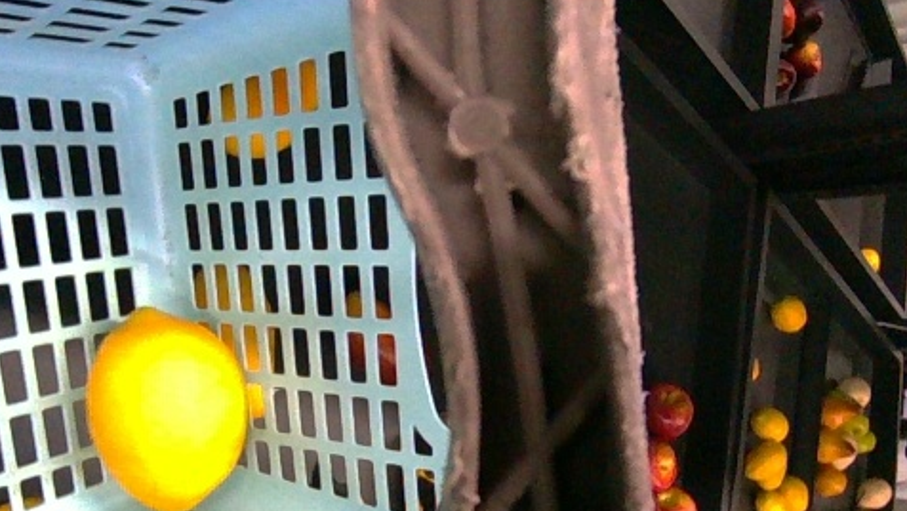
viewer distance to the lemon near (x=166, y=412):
30 centimeters
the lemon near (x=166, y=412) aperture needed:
8 centimeters
